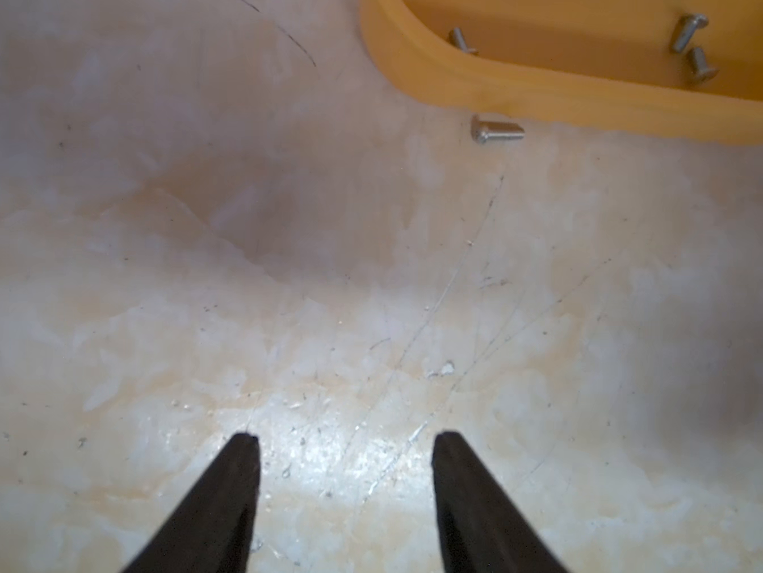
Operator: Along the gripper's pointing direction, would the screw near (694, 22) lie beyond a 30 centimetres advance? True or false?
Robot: False
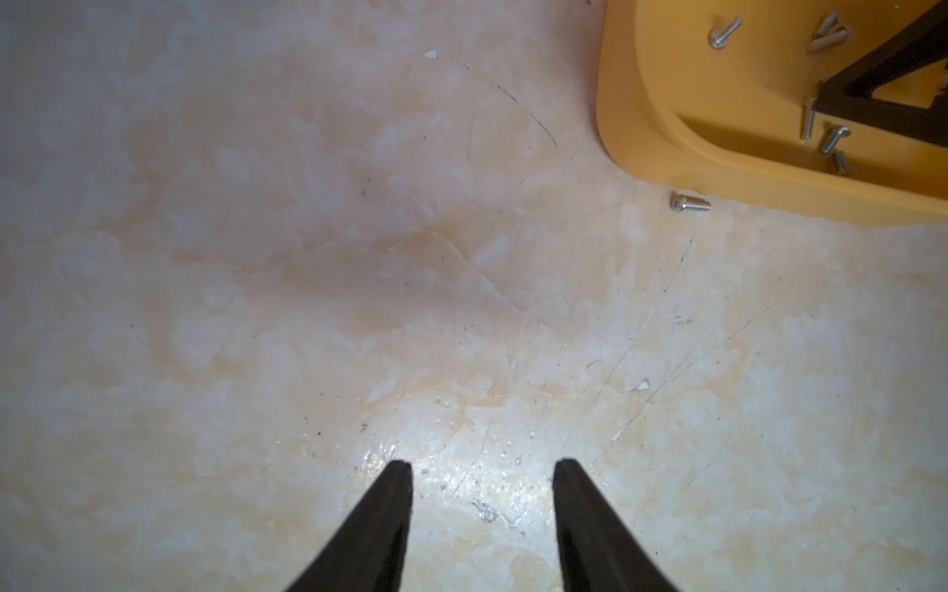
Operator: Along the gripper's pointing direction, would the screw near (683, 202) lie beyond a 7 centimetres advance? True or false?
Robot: True
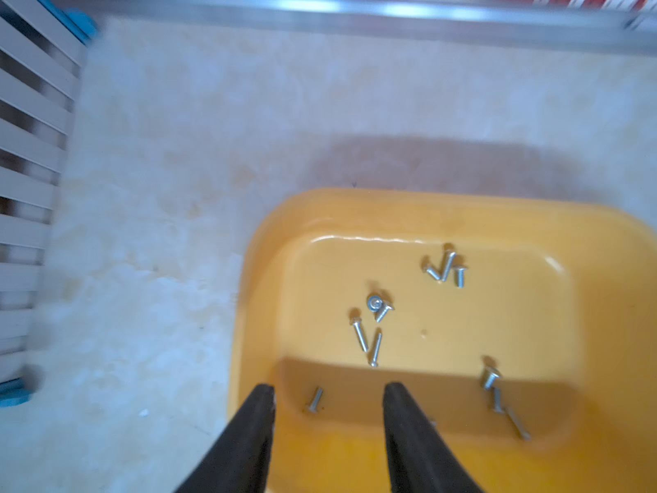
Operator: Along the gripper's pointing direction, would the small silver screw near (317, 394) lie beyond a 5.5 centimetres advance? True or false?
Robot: True
